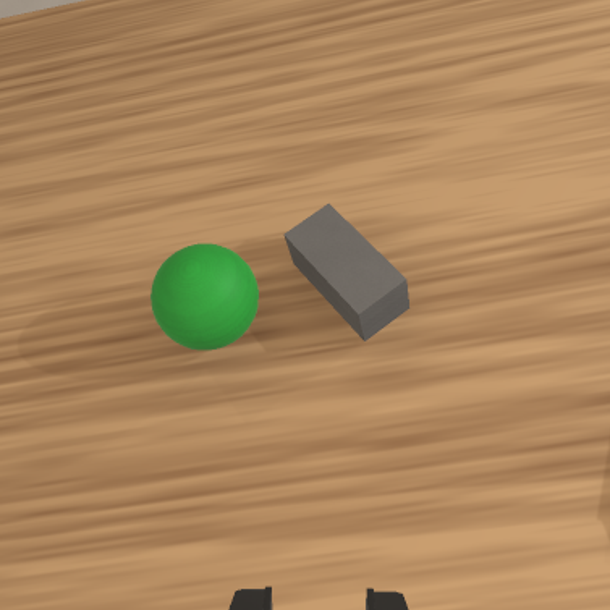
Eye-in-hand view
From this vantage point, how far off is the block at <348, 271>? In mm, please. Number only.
287

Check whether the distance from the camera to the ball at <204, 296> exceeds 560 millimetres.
No.

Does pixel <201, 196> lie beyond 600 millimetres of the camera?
No.

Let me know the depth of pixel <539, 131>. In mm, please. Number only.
334

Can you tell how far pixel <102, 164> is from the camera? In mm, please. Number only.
372

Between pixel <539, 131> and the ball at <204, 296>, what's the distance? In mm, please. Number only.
175

